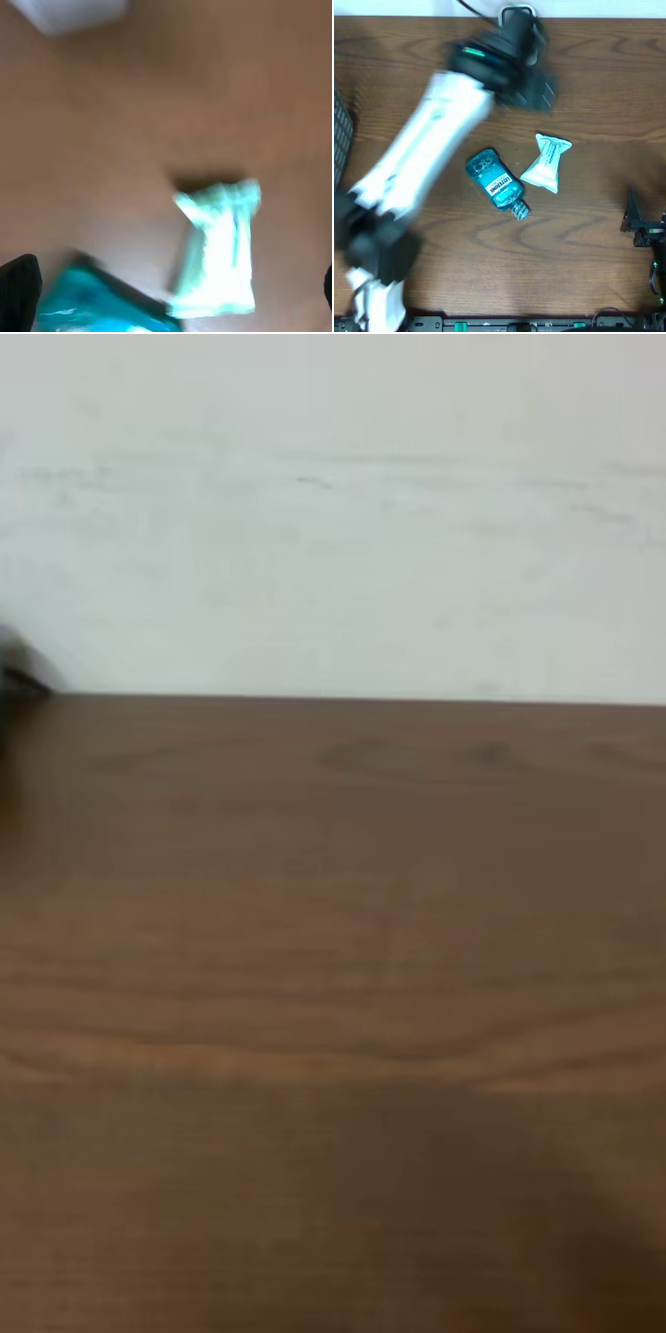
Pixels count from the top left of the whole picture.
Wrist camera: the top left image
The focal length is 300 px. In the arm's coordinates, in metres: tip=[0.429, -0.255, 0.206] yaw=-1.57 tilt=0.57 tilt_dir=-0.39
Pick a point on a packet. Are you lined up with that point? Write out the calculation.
Packet: pixel (220, 244)
Going straight down, the gripper lands at: (129, 214)
Offset right in the picture ≈ 0.080 m
Offset up in the picture ≈ -0.026 m
Picture right, in the arm's axes = (cos(yaw), sin(yaw)) = (cos(-1.57), sin(-1.57)) = (0.001, -1.000)
Picture up, in the arm's axes = (-sin(yaw), cos(yaw)) = (1.000, 0.001)
Move = offset right × picture right + offset up × picture up = 0.080 × (0.001, -1.000) + (-0.026) × (1.000, 0.001) = (-0.026, -0.080) m
Target = tip + move = (0.429, -0.255) + (-0.026, -0.080) = (0.403, -0.335) m
Distance to move = √((-0.026)² + (-0.080)²) = 0.084 m
Lined up (within 0.02 m)? 0.084 ≥ 0.02, so no
